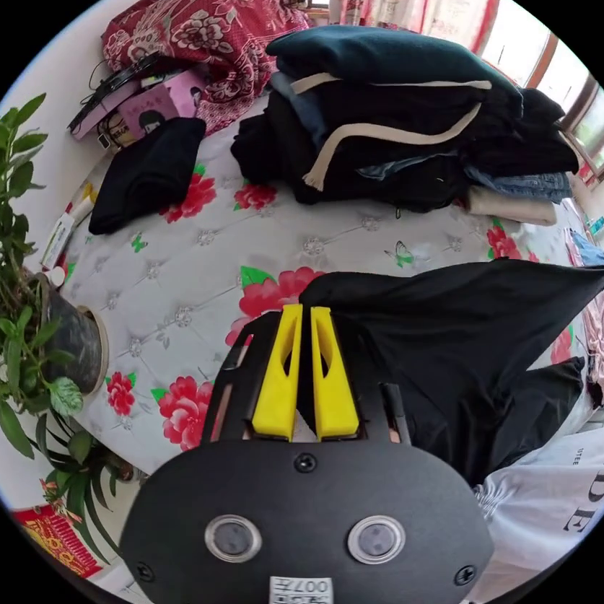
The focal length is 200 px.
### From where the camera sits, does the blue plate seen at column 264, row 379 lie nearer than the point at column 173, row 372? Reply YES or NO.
not in frame

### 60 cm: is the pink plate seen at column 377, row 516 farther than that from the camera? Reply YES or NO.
not found

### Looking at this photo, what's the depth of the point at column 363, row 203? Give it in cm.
33.3

